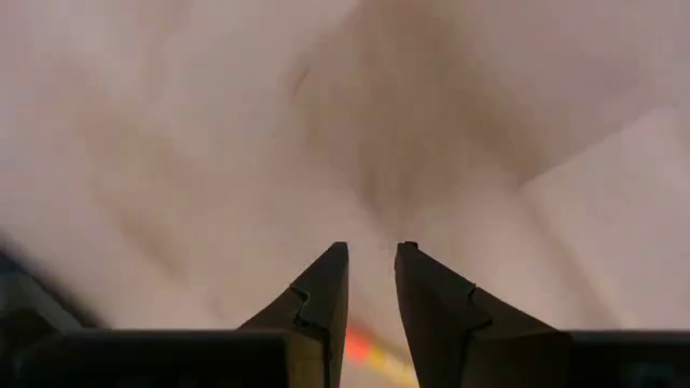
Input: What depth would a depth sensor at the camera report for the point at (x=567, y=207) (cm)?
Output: 11.7 cm
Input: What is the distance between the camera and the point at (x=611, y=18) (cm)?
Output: 9.5 cm
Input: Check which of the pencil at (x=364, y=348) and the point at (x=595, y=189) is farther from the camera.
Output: the pencil at (x=364, y=348)
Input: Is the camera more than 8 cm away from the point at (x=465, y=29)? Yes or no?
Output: yes
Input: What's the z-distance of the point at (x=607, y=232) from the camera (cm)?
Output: 11.8 cm
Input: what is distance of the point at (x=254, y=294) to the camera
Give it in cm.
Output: 15.2 cm
